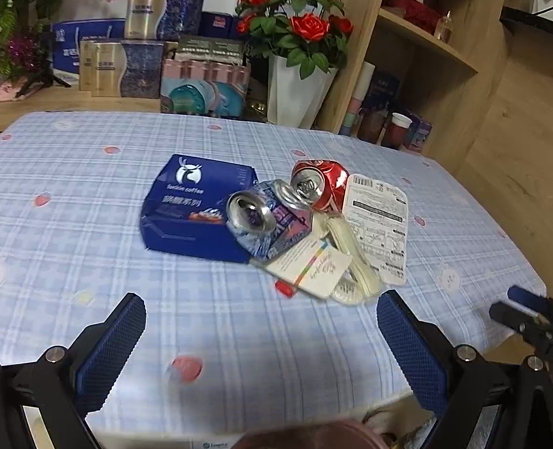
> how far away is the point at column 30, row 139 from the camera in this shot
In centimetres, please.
Approx. 37.8 cm
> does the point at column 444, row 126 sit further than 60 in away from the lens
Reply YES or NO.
NO
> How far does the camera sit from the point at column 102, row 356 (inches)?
Approx. 2.7 in
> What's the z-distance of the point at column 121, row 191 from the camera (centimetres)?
Approx. 34.8 cm
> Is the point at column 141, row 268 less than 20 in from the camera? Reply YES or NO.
YES
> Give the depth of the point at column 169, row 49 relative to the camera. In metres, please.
Approx. 0.637 m
